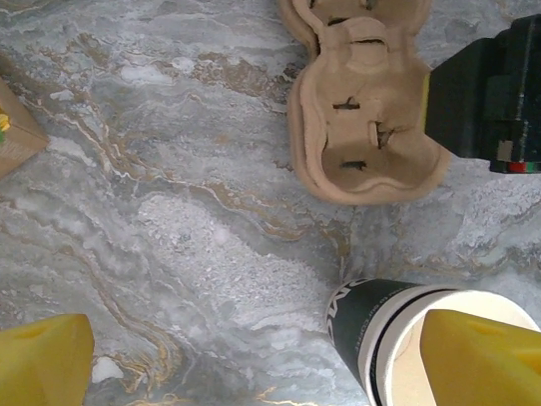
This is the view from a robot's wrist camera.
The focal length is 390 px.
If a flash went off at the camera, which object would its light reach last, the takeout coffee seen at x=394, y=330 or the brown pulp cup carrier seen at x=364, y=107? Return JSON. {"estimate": "the brown pulp cup carrier"}
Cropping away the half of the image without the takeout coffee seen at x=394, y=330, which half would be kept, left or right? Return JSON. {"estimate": "right"}
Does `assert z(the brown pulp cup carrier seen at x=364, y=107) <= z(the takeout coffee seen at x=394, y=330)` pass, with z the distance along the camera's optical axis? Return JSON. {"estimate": "no"}
